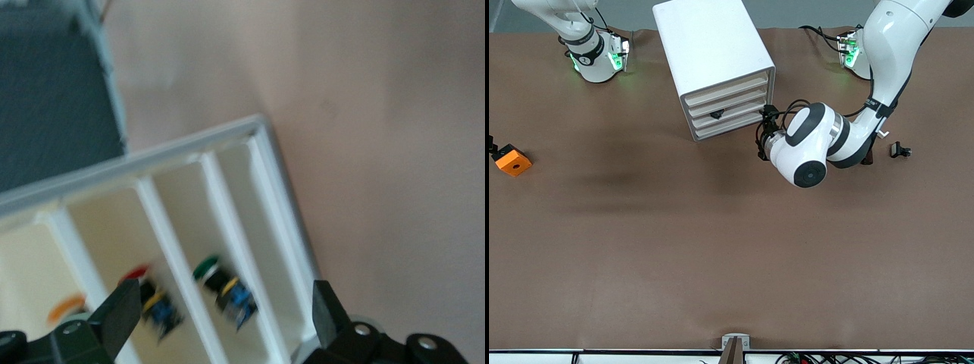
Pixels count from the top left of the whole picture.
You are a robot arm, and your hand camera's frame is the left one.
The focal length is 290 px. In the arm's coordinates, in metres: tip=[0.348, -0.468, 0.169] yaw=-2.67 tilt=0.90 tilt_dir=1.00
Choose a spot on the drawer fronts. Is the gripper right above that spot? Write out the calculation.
Drawer fronts: pixel (228, 212)
Spot straight below the gripper: (373, 189)
Gap right in the image ≈ -0.101 m
Gap up in the image ≈ -0.031 m
Image right, in the arm's axes = (cos(yaw), sin(yaw)) = (cos(-2.67), sin(-2.67)) = (-0.891, -0.454)
Image up, in the arm's axes = (-sin(yaw), cos(yaw)) = (0.454, -0.891)
Move = gap right · image right + gap up · image up = -0.101 · (-0.891, -0.454) + (-0.031) · (0.454, -0.891) = (0.076, 0.073) m
Target = tip + move = (0.348, -0.468) + (0.076, 0.073) = (0.424, -0.395) m
Distance to move = √(0.076² + 0.073²) = 0.105 m
Lined up (within 0.02 m)? 0.105 ≥ 0.02, so no
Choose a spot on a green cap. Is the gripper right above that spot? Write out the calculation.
Green cap: pixel (206, 266)
Spot straight below the gripper: (373, 189)
Gap right in the image ≈ -0.120 m
Gap up in the image ≈ -0.104 m
Image right, in the arm's axes = (cos(yaw), sin(yaw)) = (cos(-2.67), sin(-2.67)) = (-0.891, -0.454)
Image up, in the arm's axes = (-sin(yaw), cos(yaw)) = (0.454, -0.891)
Move = gap right · image right + gap up · image up = -0.120 · (-0.891, -0.454) + (-0.104) · (0.454, -0.891) = (0.060, 0.147) m
Target = tip + move = (0.348, -0.468) + (0.060, 0.147) = (0.408, -0.321) m
Distance to move = √(0.060² + 0.147²) = 0.159 m
Lined up (within 0.02 m)? 0.159 ≥ 0.02, so no
